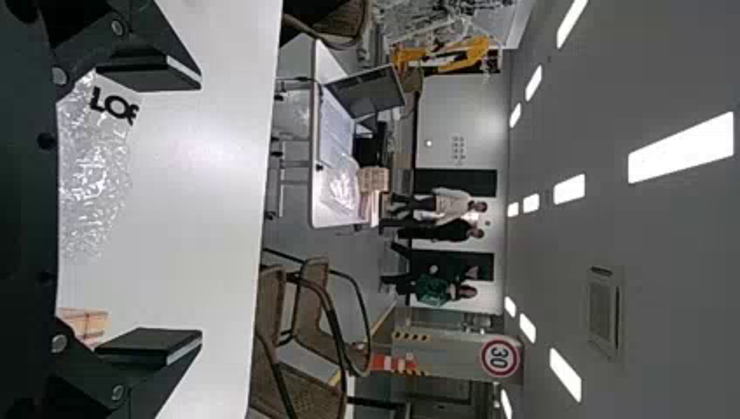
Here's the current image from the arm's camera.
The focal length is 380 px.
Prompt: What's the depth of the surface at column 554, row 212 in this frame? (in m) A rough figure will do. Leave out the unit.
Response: 5.77

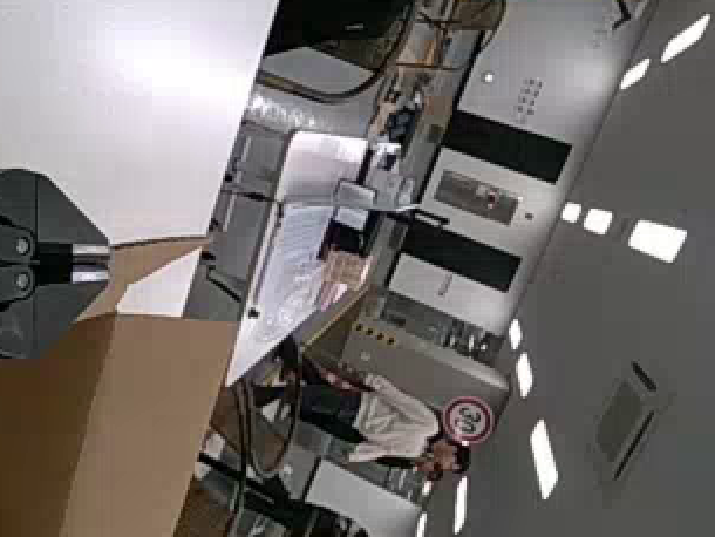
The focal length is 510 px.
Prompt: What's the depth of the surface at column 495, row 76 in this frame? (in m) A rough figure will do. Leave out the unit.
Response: 9.50

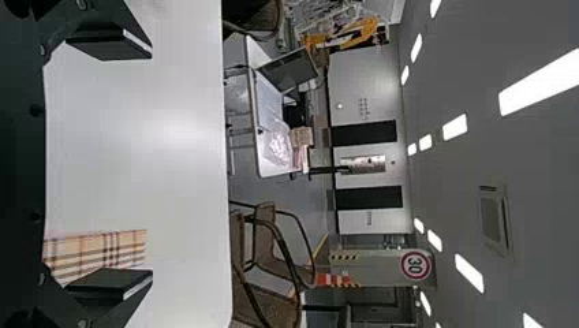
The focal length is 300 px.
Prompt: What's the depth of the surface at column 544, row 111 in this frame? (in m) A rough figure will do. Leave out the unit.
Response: 2.61

